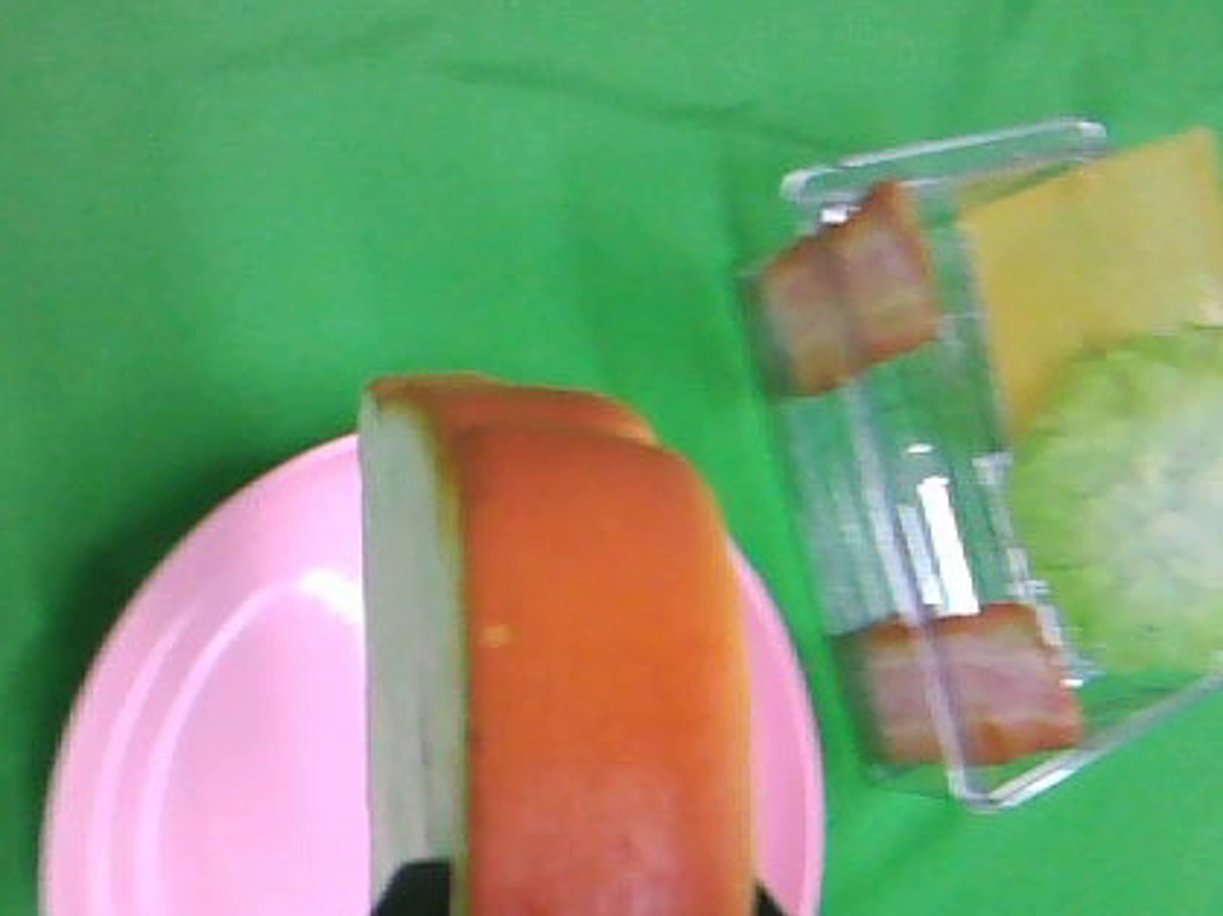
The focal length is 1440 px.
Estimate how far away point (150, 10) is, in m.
0.368
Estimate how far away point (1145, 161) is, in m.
0.471
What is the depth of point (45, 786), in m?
0.331
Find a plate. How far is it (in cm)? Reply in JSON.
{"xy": [208, 786], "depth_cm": 33.7}
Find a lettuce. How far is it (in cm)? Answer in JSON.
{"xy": [1189, 465], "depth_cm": 47.5}
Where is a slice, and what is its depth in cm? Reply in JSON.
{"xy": [558, 707], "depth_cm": 8.5}
